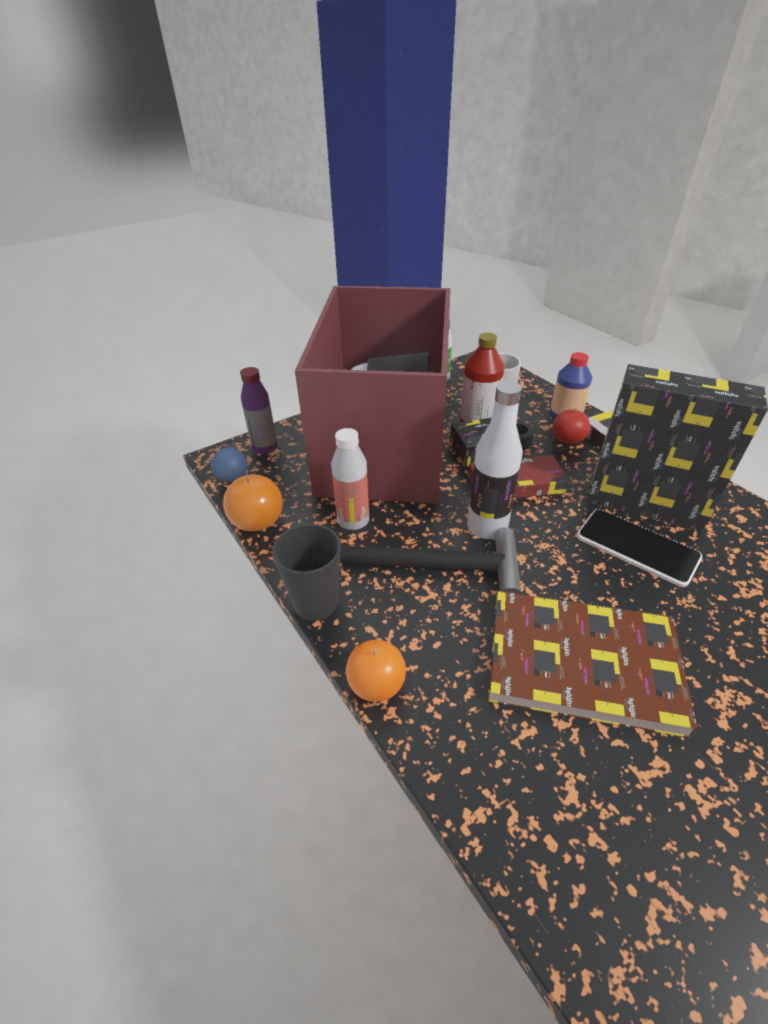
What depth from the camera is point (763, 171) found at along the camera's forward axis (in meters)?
2.538

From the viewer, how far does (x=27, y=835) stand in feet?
3.595

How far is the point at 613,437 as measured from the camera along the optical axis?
29.76 inches

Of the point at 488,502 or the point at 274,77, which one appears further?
the point at 274,77

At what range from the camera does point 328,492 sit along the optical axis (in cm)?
85.6

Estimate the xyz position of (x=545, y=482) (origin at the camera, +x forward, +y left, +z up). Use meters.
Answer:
(0.842, -0.250, 0.046)

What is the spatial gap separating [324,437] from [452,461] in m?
0.248

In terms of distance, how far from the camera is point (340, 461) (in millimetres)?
732

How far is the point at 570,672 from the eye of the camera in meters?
0.606

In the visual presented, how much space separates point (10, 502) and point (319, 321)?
1.578 meters

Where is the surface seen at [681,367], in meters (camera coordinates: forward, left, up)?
(2.452, -1.342, 0.652)

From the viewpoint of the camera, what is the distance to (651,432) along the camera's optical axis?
72.9cm

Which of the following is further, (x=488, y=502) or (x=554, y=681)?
(x=488, y=502)

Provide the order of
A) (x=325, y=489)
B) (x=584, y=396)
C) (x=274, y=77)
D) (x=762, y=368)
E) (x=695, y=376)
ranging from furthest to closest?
(x=274, y=77), (x=762, y=368), (x=584, y=396), (x=325, y=489), (x=695, y=376)

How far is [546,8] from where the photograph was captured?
2.703 metres

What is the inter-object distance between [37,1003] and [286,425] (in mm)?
1066

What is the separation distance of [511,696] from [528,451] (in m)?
0.479
